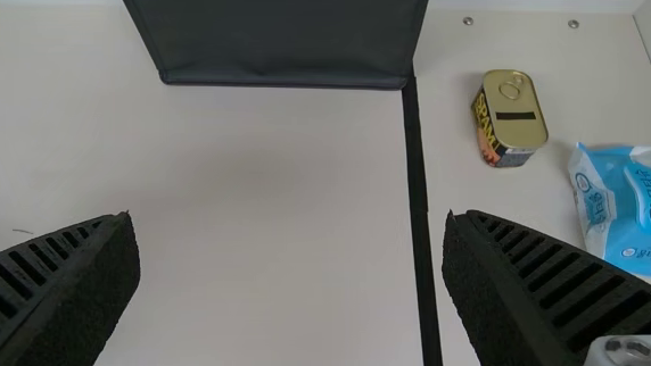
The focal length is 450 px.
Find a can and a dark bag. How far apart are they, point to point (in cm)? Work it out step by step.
Can: pixel (508, 114), depth ≈ 47.1 cm
Dark bag: pixel (235, 3), depth ≈ 43.8 cm
Gap in the image plane ≈ 30.0 cm
Depth gap = 47.1 - 43.8 = 3.3 cm
Distance = sqrt(gap in the image plane^2 + depth gap^2) = sqrt(30.0^2 + 3.3^2) = 30.2 cm
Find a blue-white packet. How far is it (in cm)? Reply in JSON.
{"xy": [626, 201], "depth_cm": 41.5}
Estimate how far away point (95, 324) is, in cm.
9.0
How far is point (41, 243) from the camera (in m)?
0.092
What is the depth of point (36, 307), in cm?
7.7
